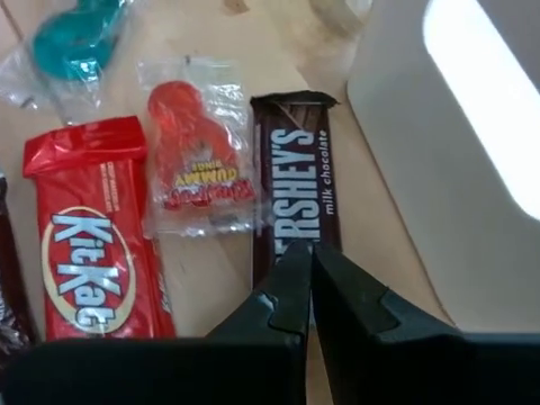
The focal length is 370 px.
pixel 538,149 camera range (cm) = 6.9
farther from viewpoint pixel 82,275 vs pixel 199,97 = pixel 199,97
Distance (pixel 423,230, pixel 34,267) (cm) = 11.8
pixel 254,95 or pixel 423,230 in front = pixel 423,230
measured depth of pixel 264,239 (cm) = 11.8
